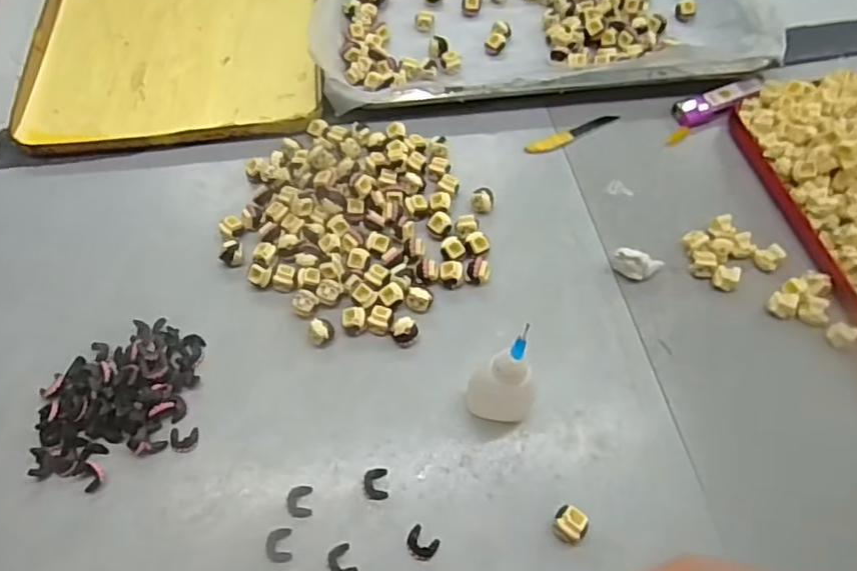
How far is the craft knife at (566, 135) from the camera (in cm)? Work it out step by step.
Edges: (526, 152), (619, 118)
Actual size parallel to the image plane ~ 7.5 cm
Size in pixels = sqrt((619 - 526)**2 + (152 - 118)**2) = 99 px
Focal length ~ 600 px
Distance = focal length * actual size / size in pixels = 600 * 7.5 / 99 = 45.5 cm
